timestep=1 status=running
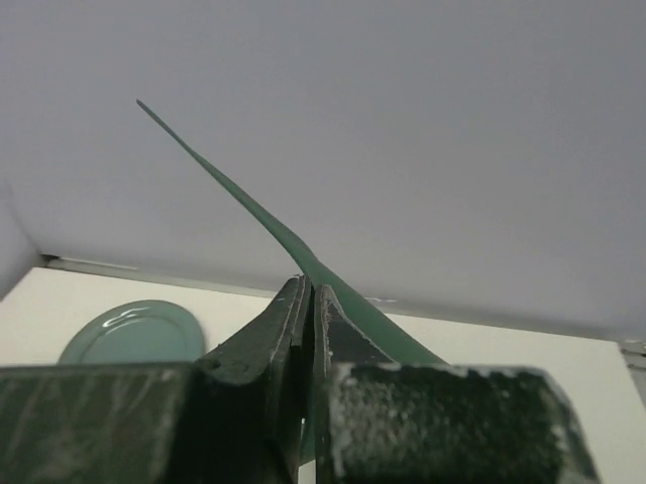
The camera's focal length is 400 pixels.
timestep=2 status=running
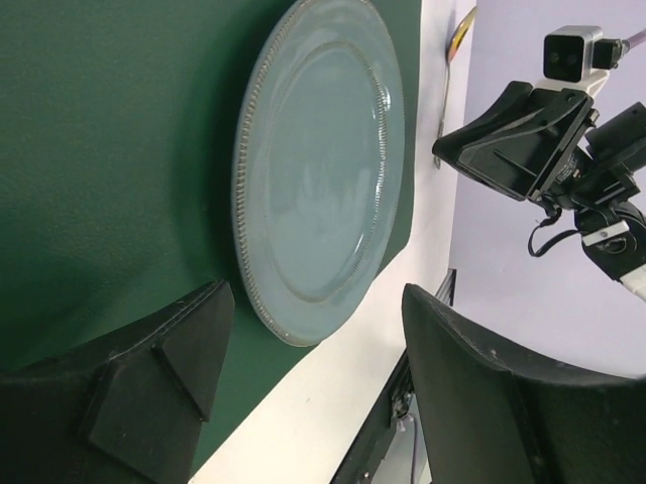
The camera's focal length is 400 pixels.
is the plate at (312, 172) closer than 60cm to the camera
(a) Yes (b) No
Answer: a
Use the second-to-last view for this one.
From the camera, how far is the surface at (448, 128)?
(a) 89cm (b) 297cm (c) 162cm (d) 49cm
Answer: d
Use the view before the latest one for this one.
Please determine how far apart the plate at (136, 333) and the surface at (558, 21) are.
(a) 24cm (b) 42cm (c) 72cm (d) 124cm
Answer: c
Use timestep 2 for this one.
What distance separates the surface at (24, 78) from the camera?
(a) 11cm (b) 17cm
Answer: a
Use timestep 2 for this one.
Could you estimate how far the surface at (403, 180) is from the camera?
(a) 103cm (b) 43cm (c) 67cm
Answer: b
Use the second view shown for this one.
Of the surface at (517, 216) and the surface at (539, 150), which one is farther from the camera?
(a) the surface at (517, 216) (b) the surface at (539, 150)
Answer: a
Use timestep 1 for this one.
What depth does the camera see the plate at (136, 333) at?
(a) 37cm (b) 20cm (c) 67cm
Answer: c
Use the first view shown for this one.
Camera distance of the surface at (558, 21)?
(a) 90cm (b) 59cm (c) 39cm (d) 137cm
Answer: c
